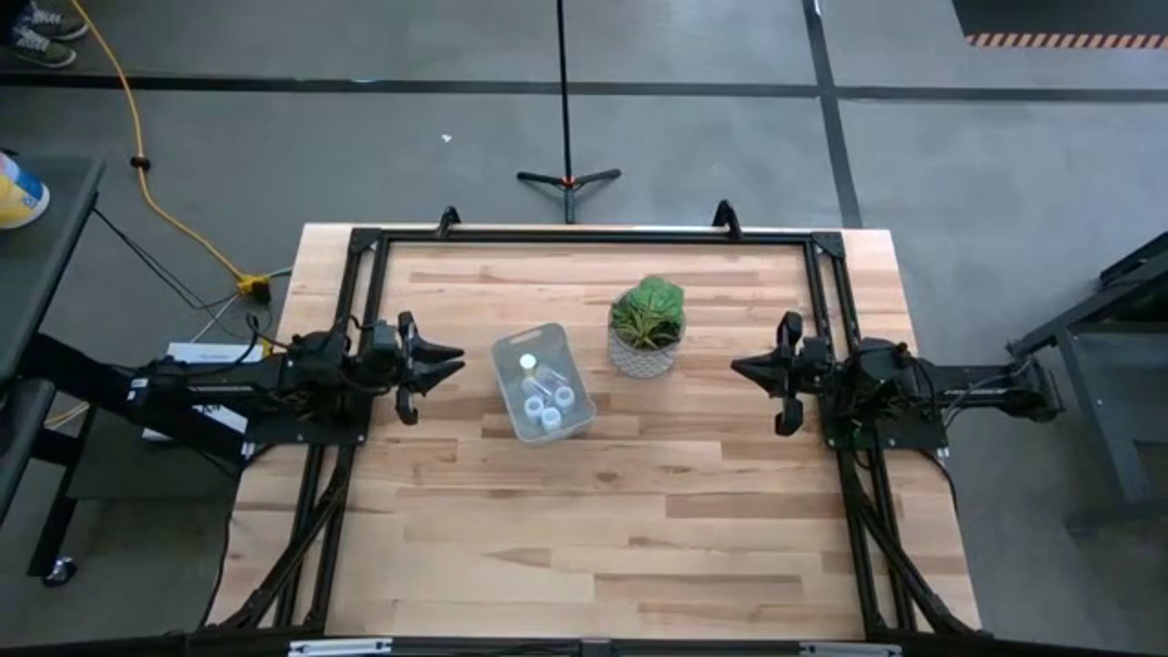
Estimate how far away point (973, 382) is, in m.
0.85
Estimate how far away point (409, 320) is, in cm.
91.1
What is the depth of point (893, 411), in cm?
90.3
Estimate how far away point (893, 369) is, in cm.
78.0
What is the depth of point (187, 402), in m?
0.91
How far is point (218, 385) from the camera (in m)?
0.85
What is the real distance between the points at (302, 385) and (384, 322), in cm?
14.5
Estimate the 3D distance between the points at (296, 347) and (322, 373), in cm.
5.0
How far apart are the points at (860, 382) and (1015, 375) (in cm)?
25.3
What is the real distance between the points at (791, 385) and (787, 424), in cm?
6.2
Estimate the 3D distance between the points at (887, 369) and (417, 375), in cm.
65.5
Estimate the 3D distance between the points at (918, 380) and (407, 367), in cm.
76.1
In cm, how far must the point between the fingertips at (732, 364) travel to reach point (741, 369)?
1.6
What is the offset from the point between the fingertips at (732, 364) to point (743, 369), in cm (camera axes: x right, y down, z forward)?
1.4, 0.8, -1.0
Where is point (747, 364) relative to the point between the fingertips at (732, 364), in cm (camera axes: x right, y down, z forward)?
2.1, 0.0, -0.4
